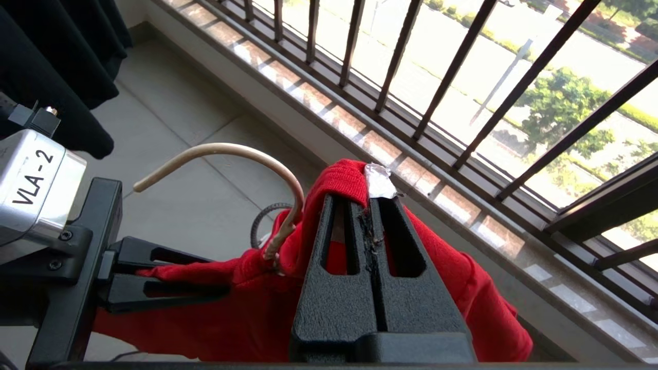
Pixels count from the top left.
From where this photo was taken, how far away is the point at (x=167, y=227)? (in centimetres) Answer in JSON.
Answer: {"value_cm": 104.4}
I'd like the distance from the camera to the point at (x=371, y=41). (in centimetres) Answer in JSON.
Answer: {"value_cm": 84.3}
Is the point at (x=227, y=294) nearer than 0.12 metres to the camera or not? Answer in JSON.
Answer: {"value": false}
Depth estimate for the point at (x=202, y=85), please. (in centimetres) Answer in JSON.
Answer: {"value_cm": 134.2}
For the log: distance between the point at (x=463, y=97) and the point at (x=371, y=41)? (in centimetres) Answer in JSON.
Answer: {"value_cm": 26.9}
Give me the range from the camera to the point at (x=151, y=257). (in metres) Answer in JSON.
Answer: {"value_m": 0.215}
